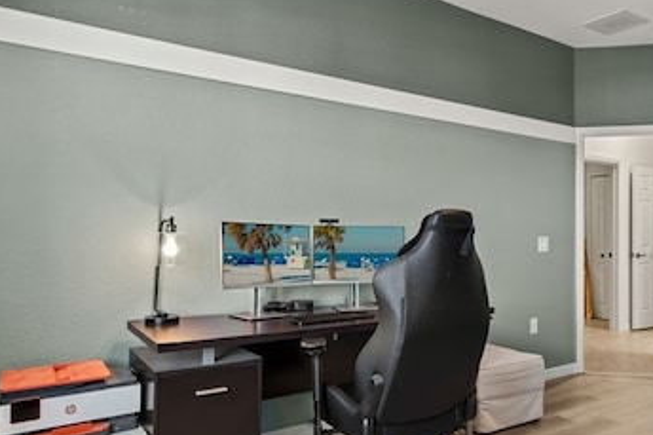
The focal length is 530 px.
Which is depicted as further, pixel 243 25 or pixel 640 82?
pixel 640 82

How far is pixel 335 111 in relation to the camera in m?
3.26

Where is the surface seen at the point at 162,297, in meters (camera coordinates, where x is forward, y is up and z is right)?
(2.69, -0.40, -0.80)

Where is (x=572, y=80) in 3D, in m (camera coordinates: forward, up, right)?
(4.51, 1.19, 2.17)

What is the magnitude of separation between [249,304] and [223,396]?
0.77 m

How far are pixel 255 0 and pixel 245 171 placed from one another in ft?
3.14

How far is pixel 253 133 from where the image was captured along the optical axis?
297 cm

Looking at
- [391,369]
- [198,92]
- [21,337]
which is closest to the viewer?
[391,369]

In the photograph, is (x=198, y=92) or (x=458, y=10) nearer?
(x=198, y=92)

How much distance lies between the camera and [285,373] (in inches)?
110

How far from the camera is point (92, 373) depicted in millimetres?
2140

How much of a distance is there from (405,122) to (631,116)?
2209 mm

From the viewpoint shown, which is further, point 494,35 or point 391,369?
point 494,35

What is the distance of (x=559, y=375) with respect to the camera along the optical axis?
418cm

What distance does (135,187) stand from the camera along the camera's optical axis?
2.65m

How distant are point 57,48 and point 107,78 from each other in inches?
8.7

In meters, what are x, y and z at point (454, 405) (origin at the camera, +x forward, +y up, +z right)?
(2.03, -0.75, 0.52)

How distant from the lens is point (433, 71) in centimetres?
372

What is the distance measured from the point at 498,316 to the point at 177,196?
250 centimetres

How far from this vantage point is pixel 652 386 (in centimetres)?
387

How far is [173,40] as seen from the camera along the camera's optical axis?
9.16ft

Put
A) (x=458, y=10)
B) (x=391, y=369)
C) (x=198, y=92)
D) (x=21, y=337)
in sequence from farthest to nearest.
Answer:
(x=458, y=10) > (x=198, y=92) > (x=21, y=337) > (x=391, y=369)

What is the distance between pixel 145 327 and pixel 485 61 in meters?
3.08
